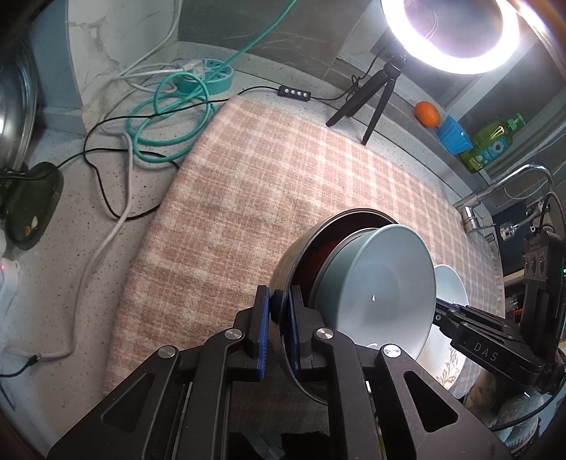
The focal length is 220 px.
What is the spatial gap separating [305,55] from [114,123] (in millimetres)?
386

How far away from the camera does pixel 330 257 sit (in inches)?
4.66

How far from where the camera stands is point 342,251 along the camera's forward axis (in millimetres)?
117

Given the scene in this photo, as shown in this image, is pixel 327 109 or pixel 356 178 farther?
pixel 327 109

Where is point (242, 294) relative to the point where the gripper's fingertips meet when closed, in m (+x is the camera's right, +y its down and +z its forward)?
(-0.034, 0.021, 0.066)

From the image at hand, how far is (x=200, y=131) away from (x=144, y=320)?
0.259 meters

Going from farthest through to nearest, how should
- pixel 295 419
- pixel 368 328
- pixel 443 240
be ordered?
pixel 443 240 > pixel 295 419 > pixel 368 328

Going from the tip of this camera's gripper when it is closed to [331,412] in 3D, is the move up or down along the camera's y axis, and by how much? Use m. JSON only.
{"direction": "down", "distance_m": 0.016}

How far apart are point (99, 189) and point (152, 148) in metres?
0.094

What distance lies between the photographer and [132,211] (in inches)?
8.39

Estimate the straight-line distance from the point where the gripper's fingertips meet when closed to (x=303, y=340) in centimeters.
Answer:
5.7

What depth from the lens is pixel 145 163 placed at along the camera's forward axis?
0.782ft

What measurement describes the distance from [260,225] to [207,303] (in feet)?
0.314

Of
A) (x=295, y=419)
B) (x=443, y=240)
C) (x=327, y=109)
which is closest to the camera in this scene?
(x=295, y=419)

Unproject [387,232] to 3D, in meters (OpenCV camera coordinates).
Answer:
(0.068, -0.002, 0.125)

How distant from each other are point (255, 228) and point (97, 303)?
197mm

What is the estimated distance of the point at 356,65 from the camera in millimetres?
406

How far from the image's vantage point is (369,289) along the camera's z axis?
13.0 cm

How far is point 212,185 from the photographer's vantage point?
224 millimetres

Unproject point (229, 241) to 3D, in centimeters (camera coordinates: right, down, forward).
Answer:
(-4.9, 0.6, 21.1)

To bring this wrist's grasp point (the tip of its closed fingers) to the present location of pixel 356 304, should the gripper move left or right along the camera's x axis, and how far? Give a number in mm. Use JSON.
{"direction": "right", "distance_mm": 50}

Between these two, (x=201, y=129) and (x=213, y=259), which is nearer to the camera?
(x=213, y=259)

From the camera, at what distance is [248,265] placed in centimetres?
20.9

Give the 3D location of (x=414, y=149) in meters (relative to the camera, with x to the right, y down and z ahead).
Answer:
(0.356, -0.226, 0.460)

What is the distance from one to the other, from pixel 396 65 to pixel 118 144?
459 mm

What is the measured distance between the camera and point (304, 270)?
0.132 meters
